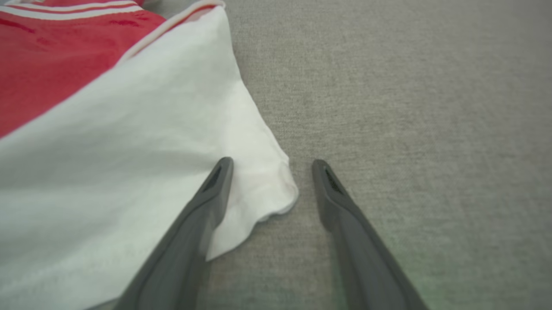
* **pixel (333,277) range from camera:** 0.073 m
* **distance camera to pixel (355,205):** 0.079 m
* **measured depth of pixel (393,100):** 0.110 m
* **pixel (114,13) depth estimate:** 0.139 m
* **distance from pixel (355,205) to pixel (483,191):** 0.056 m
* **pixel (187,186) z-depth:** 0.089 m
